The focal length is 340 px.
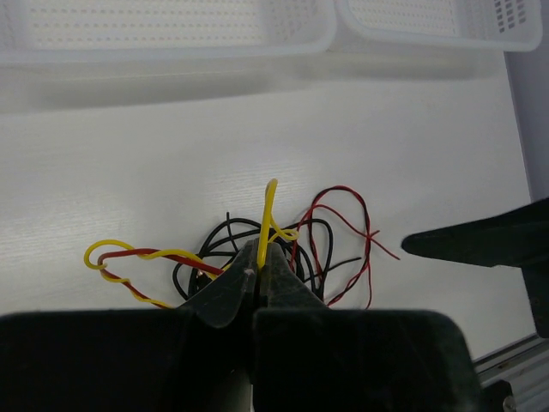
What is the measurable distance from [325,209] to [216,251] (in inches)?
6.27

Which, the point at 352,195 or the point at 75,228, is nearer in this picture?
the point at 75,228

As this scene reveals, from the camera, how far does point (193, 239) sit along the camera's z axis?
1.289ft

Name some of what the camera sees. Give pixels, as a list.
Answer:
- yellow cable (268, 210)
- red-yellow twisted strand (146, 256)

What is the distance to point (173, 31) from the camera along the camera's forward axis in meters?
0.394

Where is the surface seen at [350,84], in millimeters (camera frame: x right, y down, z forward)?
(106, -182, 483)

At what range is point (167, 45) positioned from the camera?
391mm

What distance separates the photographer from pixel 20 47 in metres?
0.337

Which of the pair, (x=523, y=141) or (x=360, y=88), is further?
(x=523, y=141)

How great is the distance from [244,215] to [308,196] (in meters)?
0.092

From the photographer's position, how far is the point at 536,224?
0.475 feet

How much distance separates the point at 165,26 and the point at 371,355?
1.474 feet

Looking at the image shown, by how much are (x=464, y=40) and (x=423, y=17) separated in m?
0.155

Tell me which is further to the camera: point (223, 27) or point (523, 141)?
point (523, 141)

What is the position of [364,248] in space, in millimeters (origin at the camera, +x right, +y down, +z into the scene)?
(123, 53, 474)

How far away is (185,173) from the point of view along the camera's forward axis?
0.395 meters

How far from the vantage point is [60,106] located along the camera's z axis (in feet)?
1.156

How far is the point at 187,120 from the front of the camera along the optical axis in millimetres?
399
